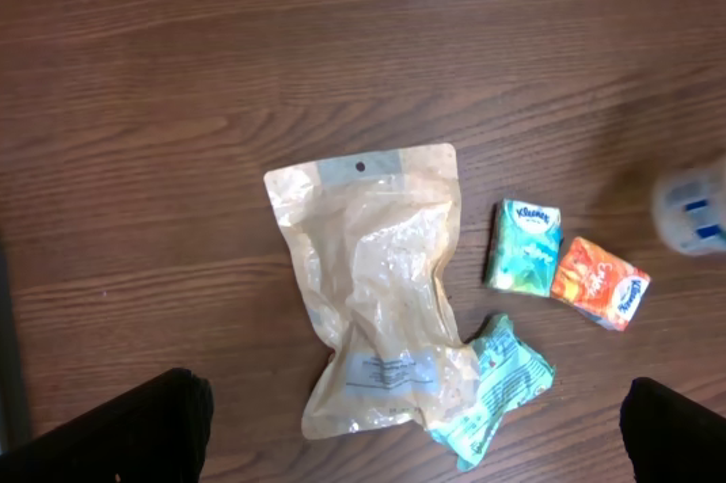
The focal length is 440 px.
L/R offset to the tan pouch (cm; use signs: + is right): -2.6
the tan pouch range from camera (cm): 33.0
